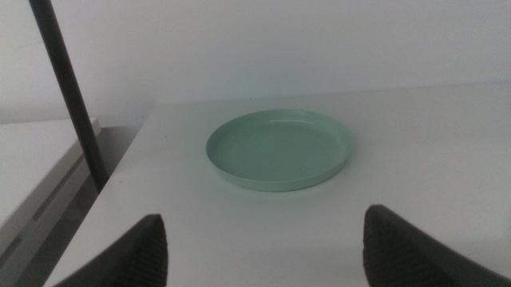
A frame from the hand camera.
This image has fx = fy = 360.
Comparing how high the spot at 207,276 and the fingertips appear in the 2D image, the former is lower.
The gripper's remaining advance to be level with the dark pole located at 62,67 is 0.29 metres.
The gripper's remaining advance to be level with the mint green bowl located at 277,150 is 0.35 metres.
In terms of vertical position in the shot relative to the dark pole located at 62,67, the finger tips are further down.
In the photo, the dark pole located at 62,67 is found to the left of the gripper.
